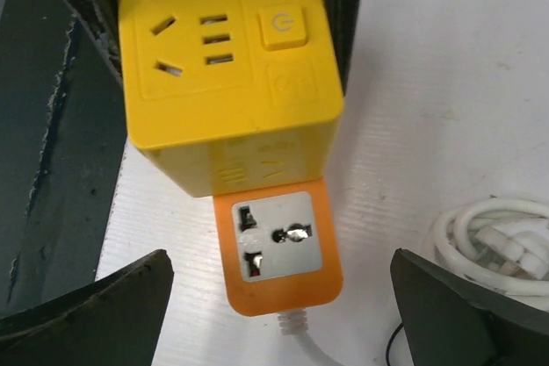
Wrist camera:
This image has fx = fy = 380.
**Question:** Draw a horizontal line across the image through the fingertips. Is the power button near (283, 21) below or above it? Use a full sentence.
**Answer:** In the image, the power button near (283, 21) is above the fingertips.

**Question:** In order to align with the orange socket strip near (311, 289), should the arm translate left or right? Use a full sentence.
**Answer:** For alignment with the orange socket strip near (311, 289), the direction of travel is right.

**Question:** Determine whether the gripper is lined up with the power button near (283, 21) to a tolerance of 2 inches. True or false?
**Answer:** false

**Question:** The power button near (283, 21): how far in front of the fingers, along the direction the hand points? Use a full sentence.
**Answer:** Moving straight along its axis, the tool tip reaches the level of the power button near (283, 21) after 3 centimeters.

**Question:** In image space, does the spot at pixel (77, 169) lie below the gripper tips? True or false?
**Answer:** False.

